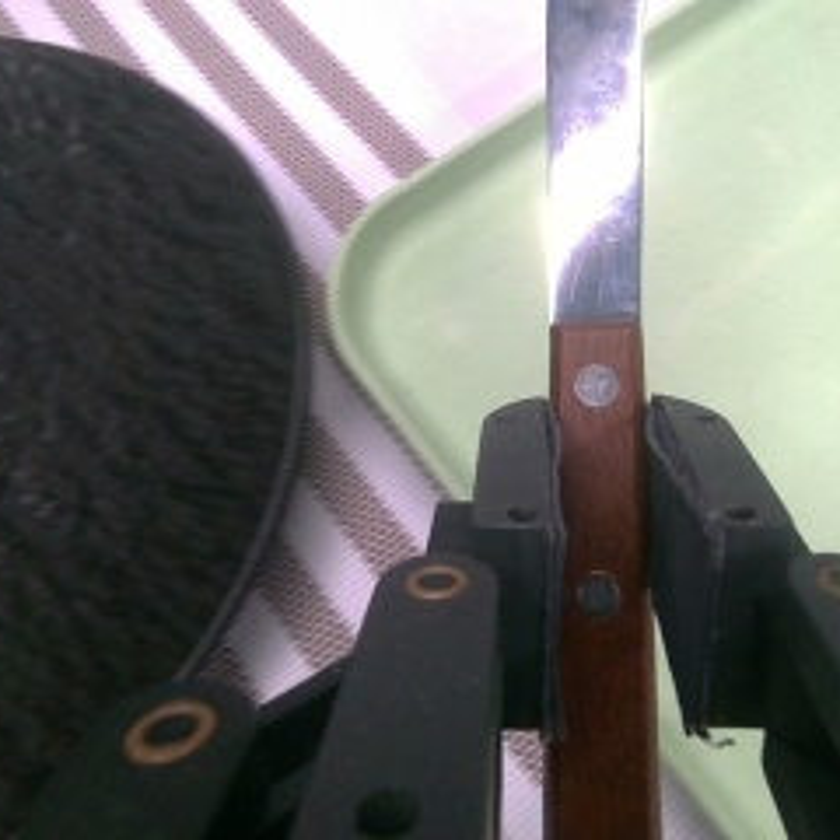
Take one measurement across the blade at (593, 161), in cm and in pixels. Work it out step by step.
Physical size ≈ 1.1 cm
Opposite edges: (551, 161), (638, 161)
Apparent size = 638 - 551 = 87 px
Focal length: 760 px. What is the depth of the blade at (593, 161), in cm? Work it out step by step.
Distance from the camera = focal length × physical size / apparent size = 760 × 1.1 / 87 = 9.6 cm
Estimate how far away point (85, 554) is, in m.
0.16
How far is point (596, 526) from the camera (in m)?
0.09
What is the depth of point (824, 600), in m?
0.07
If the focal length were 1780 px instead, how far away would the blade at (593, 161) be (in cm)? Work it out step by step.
Distance from the camera = focal length × physical size / apparent size = 1780 × 1.1 / 87 = 22.5 cm
